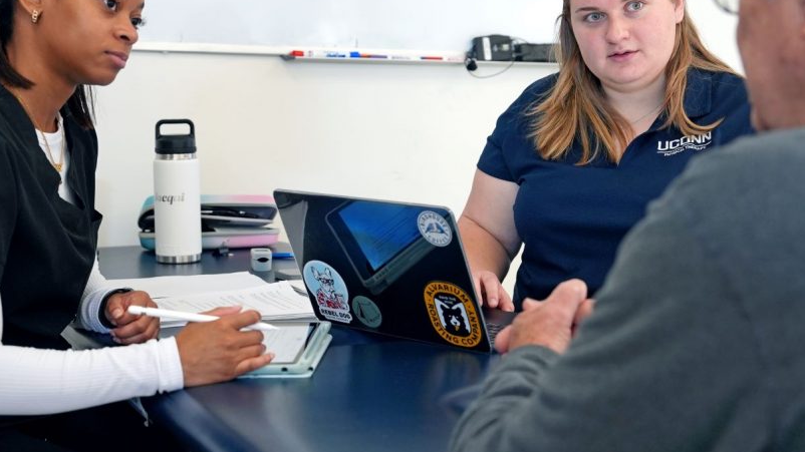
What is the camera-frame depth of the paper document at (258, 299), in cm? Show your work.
Edge pixels: (159, 306), (308, 298)
Real size across the view ≈ 24.1 cm
Size in the image = √((308 − 159)² + (306 − 298)²) = 149 px
Focal length ≈ 880 px
Depth = focal length × real size ÷ size in the image = 880 × 24.1 ÷ 149 = 142.3 cm
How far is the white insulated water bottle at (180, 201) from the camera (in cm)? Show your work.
Edge pixels: (174, 119), (178, 264)
Real size across the view ≈ 31.9 cm
Size in the image = √((178 − 174)² + (264 − 119)²) = 145 px
Depth = focal length × real size ÷ size in the image = 880 × 31.9 ÷ 145 = 193.6 cm
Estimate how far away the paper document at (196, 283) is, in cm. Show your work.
Edge pixels: (112, 287), (259, 277)
Real size across the view ≈ 27.4 cm
Size in the image = √((259 − 112)² + (287 − 277)²) = 147 px
Depth = focal length × real size ÷ size in the image = 880 × 27.4 ÷ 147 = 164.0 cm
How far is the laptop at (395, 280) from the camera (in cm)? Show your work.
Edge pixels: (273, 192), (491, 347)
Real size across the view ≈ 35.5 cm
Size in the image = √((491 − 273)² + (347 − 192)²) = 267 px
Depth = focal length × real size ÷ size in the image = 880 × 35.5 ÷ 267 = 117.0 cm
